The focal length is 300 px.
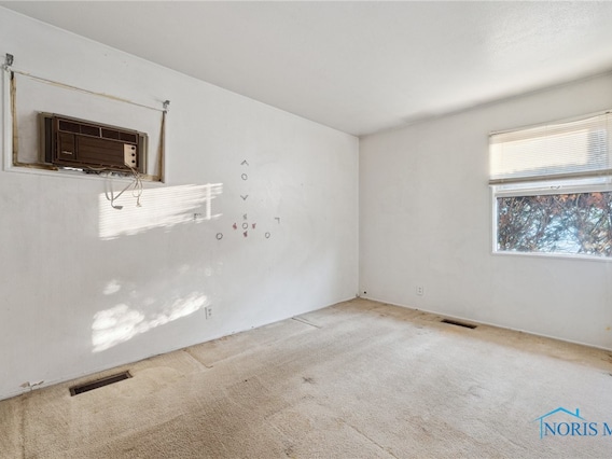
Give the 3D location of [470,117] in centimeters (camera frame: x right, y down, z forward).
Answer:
(204, -138, 375)

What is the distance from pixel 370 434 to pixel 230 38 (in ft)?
9.60

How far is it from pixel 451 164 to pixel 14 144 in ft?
14.1

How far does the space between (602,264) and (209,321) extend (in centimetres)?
388

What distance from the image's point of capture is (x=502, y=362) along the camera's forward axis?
8.65ft

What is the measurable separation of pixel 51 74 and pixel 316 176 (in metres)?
2.91

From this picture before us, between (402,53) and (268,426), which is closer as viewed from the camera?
(268,426)

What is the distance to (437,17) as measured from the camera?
6.94 feet

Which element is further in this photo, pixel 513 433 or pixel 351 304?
pixel 351 304

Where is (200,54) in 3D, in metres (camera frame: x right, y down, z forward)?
(-0.90, -1.51, 2.64)

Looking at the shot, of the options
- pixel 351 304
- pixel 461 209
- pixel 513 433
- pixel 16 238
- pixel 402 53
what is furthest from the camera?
pixel 351 304

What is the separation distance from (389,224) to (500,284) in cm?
162

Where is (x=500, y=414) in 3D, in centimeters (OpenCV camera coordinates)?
(124, 118, 192)

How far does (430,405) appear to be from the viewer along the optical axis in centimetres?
202

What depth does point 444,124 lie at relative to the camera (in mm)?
3971

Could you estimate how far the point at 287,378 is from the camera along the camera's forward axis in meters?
2.38

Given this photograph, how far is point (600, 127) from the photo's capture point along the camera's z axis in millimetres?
2868

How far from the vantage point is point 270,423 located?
1846 mm

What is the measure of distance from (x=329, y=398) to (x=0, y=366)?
7.38 ft

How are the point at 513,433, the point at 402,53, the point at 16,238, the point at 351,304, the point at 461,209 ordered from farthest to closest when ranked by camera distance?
the point at 351,304 → the point at 461,209 → the point at 402,53 → the point at 16,238 → the point at 513,433

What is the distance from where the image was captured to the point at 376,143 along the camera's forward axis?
472 centimetres

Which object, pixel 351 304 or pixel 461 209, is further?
pixel 351 304

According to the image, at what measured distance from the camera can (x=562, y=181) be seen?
3.10 m
